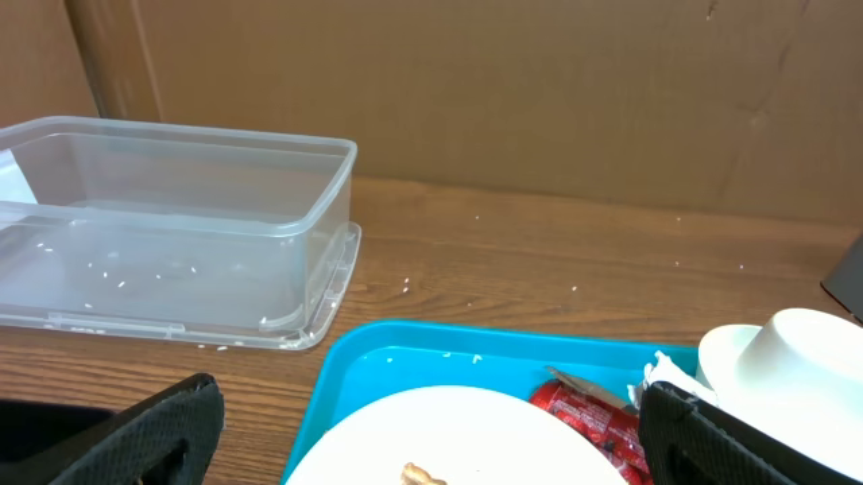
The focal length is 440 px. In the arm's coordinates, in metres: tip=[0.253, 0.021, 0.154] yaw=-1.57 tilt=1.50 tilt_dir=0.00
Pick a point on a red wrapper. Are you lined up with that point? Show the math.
Red wrapper: pixel (595, 418)
Where the gripper would land, going straight down: below the picture
Gap right in the picture ≈ 0.116 m
Gap up in the picture ≈ 0.118 m
Picture right, in the arm's axes = (cos(yaw), sin(yaw)) = (cos(-1.57), sin(-1.57)) = (0.001, -1.000)
Picture up, in the arm's axes = (-sin(yaw), cos(yaw)) = (1.000, 0.001)
Move = gap right · picture right + gap up · picture up = 0.116 · (0.001, -1.000) + 0.118 · (1.000, 0.001) = (0.118, -0.116) m
New position = tip + move = (0.253, 0.021) + (0.118, -0.116) = (0.371, -0.095) m
Distance to move = √(0.118² + (-0.116)²) = 0.165 m
Lined up (within 0.02 m)? 0.165 ≥ 0.02, so no
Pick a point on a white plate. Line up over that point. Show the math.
White plate: pixel (468, 431)
Where the gripper would land, going straight down: below the picture
Gap right in the picture ≈ 0.034 m
Gap up in the picture ≈ 0.104 m
Picture right, in the arm's axes = (cos(yaw), sin(yaw)) = (cos(-1.57), sin(-1.57)) = (0.001, -1.000)
Picture up, in the arm's axes = (-sin(yaw), cos(yaw)) = (1.000, 0.001)
Move = gap right · picture right + gap up · picture up = 0.034 · (0.001, -1.000) + 0.104 · (1.000, 0.001) = (0.104, -0.034) m
New position = tip + move = (0.253, 0.021) + (0.104, -0.034) = (0.357, -0.013) m
Distance to move = √(0.104² + (-0.034)²) = 0.109 m
Lined up before the move (within 0.02 m)? 0.109 ≥ 0.02, so no
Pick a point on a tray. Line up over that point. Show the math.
Tray: pixel (397, 356)
Where the gripper would land, going straight down: below the picture
Gap right in the picture ≈ -0.013 m
Gap up in the picture ≈ 0.177 m
Picture right, in the arm's axes = (cos(yaw), sin(yaw)) = (cos(-1.57), sin(-1.57)) = (0.001, -1.000)
Picture up, in the arm's axes = (-sin(yaw), cos(yaw)) = (1.000, 0.001)
Move = gap right · picture right + gap up · picture up = -0.013 · (0.001, -1.000) + 0.177 · (1.000, 0.001) = (0.177, 0.013) m
New position = tip + move = (0.253, 0.021) + (0.177, 0.013) = (0.430, 0.034) m
Distance to move = √(0.177² + 0.013²) = 0.177 m
Lined up before the move (within 0.02 m)? 0.177 ≥ 0.02, so no
